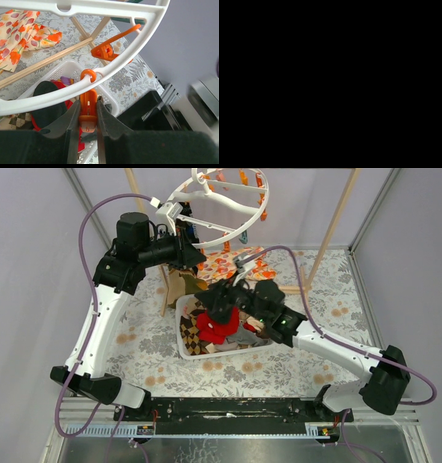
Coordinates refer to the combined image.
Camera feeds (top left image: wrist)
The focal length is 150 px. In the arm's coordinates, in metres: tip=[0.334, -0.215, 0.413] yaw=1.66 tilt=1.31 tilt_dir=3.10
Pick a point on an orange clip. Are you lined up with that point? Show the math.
Orange clip: at (88, 114)
Where the gripper would land, going straight down: (38, 132)
Offset right in the image: about -0.009 m (measured parallel to the ground, though from here the point appears right of the landing spot)
Offset up in the image: about -0.017 m (measured parallel to the ground, though from here the point appears above the landing spot)
Image right, in the arm's axes = (cos(yaw), sin(yaw)) = (cos(1.66), sin(1.66)) = (-0.089, 0.996)
Image up, in the arm's axes = (-sin(yaw), cos(yaw)) = (-0.996, -0.089)
Move = offset right * image right + offset up * image up = -0.009 * (-0.089, 0.996) + (-0.017) * (-0.996, -0.089) = (0.018, -0.007) m
Target = tip + move = (0.334, -0.215) + (0.018, -0.007) = (0.352, -0.222) m
Length of the move = sqrt(0.018^2 + (-0.007)^2) = 0.019 m
Lined up (within 0.02 m)? 0.019 < 0.02, so yes
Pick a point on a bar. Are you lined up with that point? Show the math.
Bar: at (37, 66)
Where the gripper would land, going straight down: (38, 132)
Offset right in the image: about -0.037 m
Offset up in the image: about 0.222 m
Image right, in the arm's axes = (cos(yaw), sin(yaw)) = (cos(1.66), sin(1.66)) = (-0.089, 0.996)
Image up, in the arm's axes = (-sin(yaw), cos(yaw)) = (-0.996, -0.089)
Move = offset right * image right + offset up * image up = -0.037 * (-0.089, 0.996) + 0.222 * (-0.996, -0.089) = (-0.218, -0.057) m
Target = tip + move = (0.334, -0.215) + (-0.218, -0.057) = (0.116, -0.272) m
Length of the move = sqrt((-0.218)^2 + (-0.057)^2) = 0.225 m
Lined up (within 0.02 m)? 0.225 >= 0.02, so no
